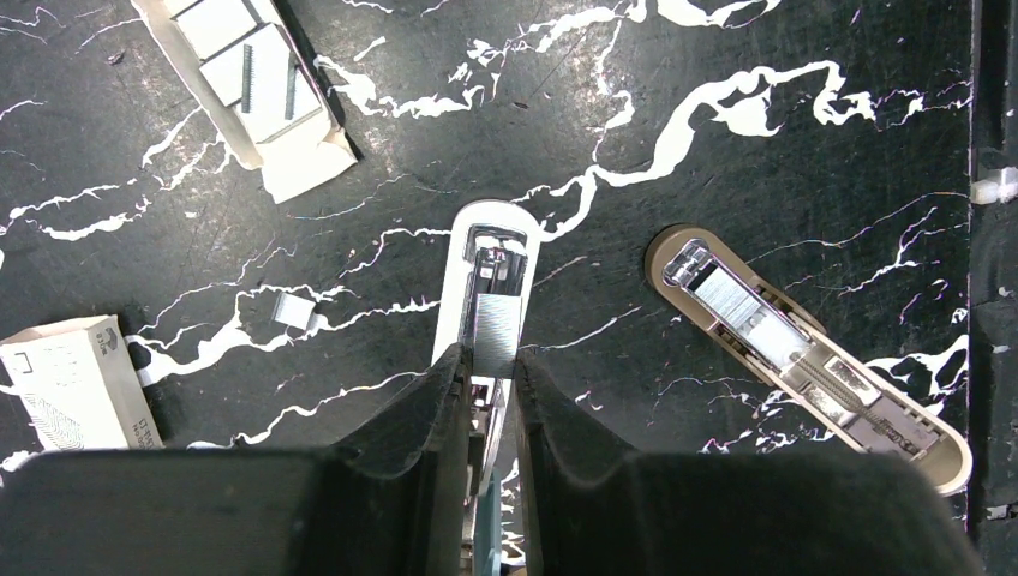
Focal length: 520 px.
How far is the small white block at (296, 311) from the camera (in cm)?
17.3
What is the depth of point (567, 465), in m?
0.066
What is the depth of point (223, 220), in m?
0.170
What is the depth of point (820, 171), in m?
0.183
